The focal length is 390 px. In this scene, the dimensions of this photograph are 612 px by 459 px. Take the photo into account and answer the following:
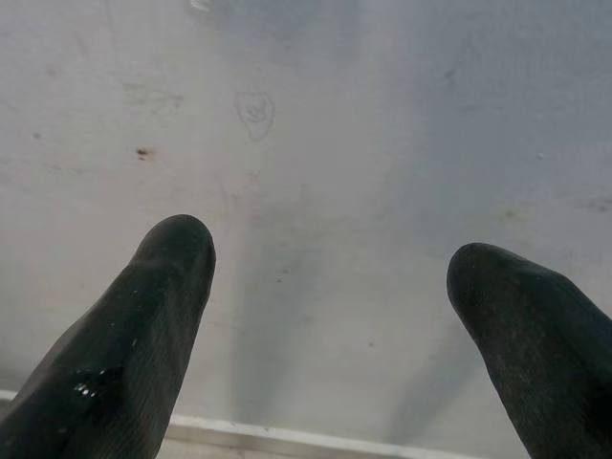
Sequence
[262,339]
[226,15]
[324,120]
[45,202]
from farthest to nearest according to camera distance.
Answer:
[262,339]
[45,202]
[324,120]
[226,15]

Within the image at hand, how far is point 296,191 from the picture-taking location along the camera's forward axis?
0.361 m

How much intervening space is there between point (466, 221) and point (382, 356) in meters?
0.247

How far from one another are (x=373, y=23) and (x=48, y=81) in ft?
0.850

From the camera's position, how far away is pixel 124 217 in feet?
1.316

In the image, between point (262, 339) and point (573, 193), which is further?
point (262, 339)

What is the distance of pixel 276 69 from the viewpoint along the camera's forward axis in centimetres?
28.8

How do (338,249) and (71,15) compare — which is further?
(338,249)

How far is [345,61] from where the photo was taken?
28.0 cm

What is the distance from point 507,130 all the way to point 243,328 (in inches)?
14.96

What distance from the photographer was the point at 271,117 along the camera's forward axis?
31.4cm

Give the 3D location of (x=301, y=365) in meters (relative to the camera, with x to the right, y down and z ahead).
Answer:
(-0.011, 0.199, 0.563)

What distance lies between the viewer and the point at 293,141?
1.071 feet

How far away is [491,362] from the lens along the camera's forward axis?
83 mm

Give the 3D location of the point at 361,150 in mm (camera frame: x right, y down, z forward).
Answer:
(44, -65, 327)

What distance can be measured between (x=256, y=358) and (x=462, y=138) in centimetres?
40.8

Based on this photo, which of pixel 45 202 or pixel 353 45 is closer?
pixel 353 45

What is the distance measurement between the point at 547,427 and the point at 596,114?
0.310 metres

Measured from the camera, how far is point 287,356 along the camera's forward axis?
21.58 inches

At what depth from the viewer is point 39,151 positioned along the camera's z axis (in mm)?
358

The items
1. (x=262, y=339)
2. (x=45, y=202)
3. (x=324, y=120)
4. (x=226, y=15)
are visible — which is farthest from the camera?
(x=262, y=339)

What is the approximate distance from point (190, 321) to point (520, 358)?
0.067 m

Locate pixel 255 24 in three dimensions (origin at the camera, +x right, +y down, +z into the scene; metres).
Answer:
(-0.037, -0.141, 0.269)
